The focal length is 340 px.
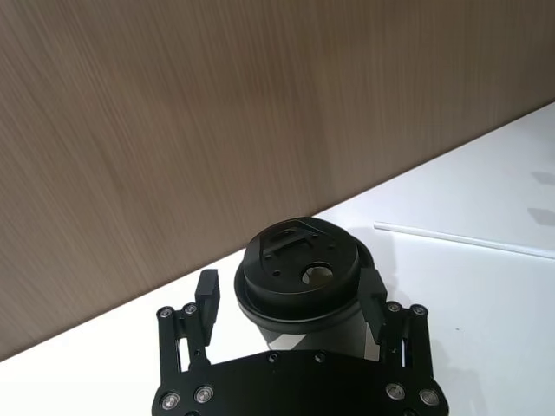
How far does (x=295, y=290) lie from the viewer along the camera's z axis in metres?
0.184

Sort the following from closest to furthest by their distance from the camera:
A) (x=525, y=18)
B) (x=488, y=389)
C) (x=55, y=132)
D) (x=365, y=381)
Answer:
(x=365, y=381), (x=488, y=389), (x=55, y=132), (x=525, y=18)

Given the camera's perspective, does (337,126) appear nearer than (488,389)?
No

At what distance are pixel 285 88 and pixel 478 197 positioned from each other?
0.860ft

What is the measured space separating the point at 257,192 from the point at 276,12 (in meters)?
0.189

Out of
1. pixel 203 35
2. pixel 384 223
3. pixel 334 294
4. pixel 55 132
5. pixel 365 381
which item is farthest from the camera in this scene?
pixel 384 223

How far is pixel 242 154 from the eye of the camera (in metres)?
0.376

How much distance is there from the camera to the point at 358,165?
0.455m

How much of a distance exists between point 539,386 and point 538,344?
34 mm

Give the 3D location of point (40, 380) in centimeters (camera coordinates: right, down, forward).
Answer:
(-21.6, 15.6, 30.9)

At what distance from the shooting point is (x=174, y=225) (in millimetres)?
372

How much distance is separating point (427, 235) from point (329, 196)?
5.30 inches

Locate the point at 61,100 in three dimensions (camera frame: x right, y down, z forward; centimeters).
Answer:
(-18.2, -9.2, 28.4)

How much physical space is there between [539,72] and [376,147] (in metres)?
0.340

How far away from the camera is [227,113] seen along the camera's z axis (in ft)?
1.153

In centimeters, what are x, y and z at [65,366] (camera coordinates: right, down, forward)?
(-19.8, 14.7, 31.7)

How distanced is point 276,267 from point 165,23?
23.9 cm

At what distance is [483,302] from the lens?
0.916ft

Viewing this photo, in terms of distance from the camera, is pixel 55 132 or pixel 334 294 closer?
pixel 334 294

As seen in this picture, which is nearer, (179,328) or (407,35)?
(179,328)

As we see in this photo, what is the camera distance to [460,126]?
51.6 cm

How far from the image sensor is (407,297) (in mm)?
299

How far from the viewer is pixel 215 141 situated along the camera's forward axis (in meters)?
0.357
